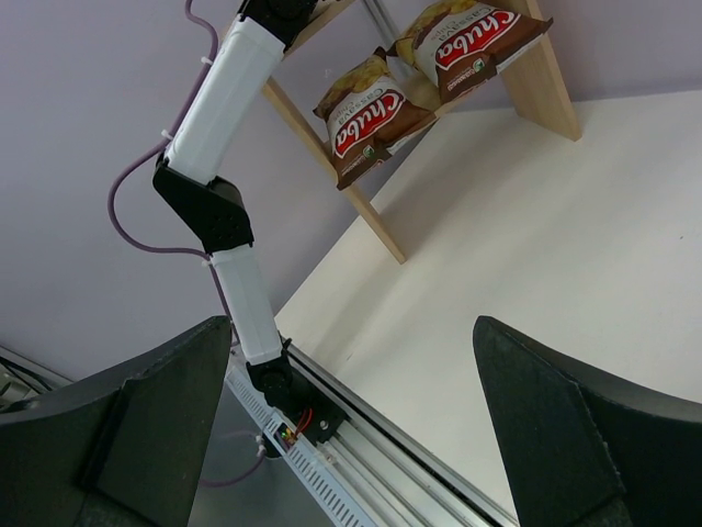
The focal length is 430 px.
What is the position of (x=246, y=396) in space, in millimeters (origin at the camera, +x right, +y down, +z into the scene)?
(-215, 253, 844)

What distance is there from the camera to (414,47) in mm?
715

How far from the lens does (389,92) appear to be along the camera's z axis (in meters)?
0.65

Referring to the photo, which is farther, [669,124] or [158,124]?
[158,124]

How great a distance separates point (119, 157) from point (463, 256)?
64.0 centimetres

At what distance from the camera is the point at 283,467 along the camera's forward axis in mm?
683

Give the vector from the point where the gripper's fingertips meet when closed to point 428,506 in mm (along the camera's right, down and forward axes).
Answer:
(89, 265, 360)

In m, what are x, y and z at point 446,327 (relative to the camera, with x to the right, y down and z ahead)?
(0.143, 0.093, 0.670)

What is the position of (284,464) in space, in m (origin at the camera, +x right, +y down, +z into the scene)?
(-0.113, 0.314, 0.683)

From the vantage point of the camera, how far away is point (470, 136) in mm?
983

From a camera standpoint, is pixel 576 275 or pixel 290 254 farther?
pixel 290 254

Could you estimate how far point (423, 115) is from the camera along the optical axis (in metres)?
0.61

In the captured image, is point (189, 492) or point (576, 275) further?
point (576, 275)

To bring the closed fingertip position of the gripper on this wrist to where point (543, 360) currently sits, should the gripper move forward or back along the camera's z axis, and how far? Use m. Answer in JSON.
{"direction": "back", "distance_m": 0.050}

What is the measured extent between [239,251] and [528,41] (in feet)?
1.63

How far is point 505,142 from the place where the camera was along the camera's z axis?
891mm

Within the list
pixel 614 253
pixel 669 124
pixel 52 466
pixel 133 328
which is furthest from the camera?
pixel 133 328

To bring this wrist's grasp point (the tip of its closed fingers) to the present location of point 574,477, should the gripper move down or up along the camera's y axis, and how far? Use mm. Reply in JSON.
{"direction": "down", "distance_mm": 21}

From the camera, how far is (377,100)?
2.144 feet

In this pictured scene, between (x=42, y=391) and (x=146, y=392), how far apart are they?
87.4 cm

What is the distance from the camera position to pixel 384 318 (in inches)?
30.14

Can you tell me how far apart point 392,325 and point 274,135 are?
488mm

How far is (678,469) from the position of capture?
5.6cm

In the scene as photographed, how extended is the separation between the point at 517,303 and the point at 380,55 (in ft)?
1.64

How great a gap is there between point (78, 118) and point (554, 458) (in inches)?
33.97

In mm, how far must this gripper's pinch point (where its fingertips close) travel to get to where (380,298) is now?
660

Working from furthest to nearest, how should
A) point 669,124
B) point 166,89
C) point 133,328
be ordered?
point 133,328 → point 166,89 → point 669,124
